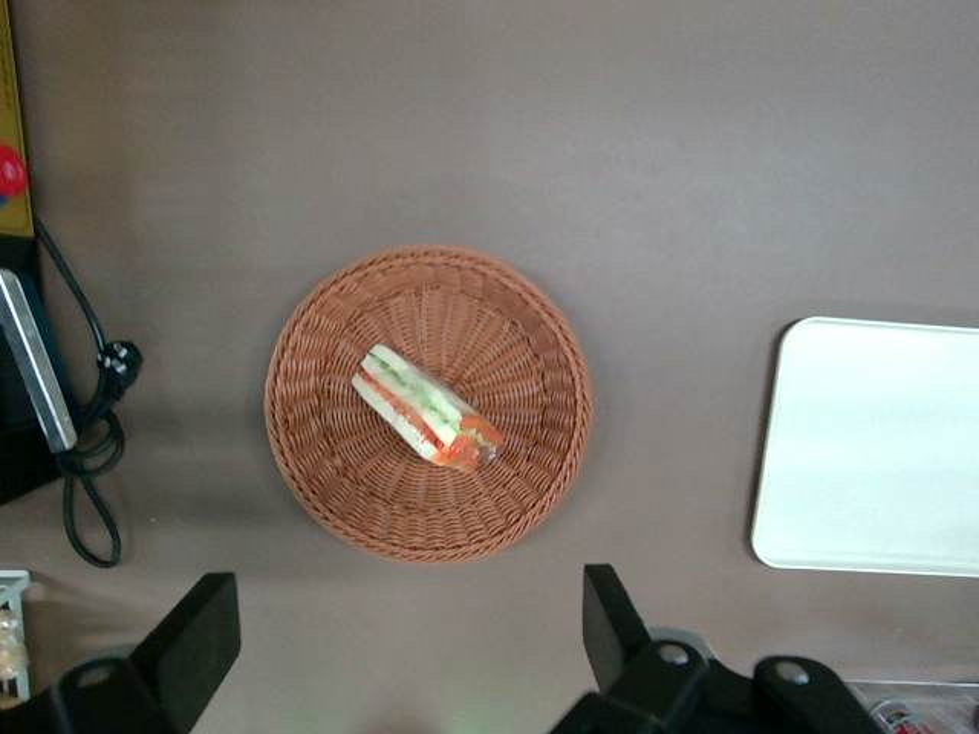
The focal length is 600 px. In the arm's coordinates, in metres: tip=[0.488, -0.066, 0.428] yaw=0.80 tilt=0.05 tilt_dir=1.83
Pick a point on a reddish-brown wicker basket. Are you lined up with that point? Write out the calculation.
Reddish-brown wicker basket: pixel (344, 444)
Going straight down, the gripper lands at: (467, 378)
Offset right in the image ≈ -0.120 m
Offset up in the image ≈ -0.065 m
Image right, in the arm's axes = (cos(yaw), sin(yaw)) = (cos(0.80), sin(0.80)) = (0.697, 0.717)
Image up, in the arm's axes = (-sin(yaw), cos(yaw)) = (-0.717, 0.697)
Move = offset right × image right + offset up × image up = -0.120 × (0.697, 0.717) + (-0.065) × (-0.717, 0.697) = (-0.037, -0.131) m
Goal = tip + move = (0.488, -0.066) + (-0.037, -0.131) = (0.451, -0.197) m
Length of the move = √((-0.037)² + (-0.131)²) = 0.136 m
Lined up (within 0.02 m)? 0.136 ≥ 0.02, so no
